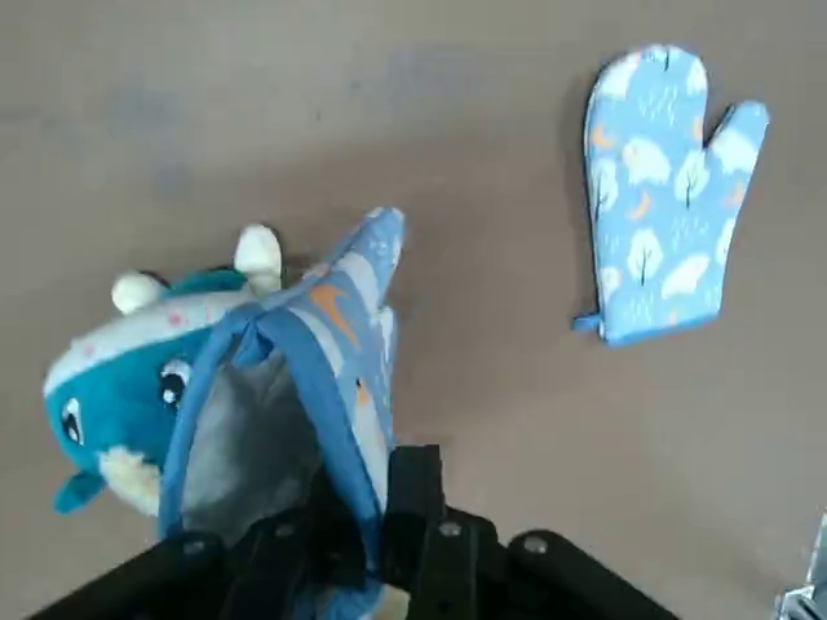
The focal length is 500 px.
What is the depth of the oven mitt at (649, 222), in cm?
42.9
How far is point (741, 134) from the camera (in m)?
0.434
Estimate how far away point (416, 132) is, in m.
0.396
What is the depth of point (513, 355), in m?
0.498
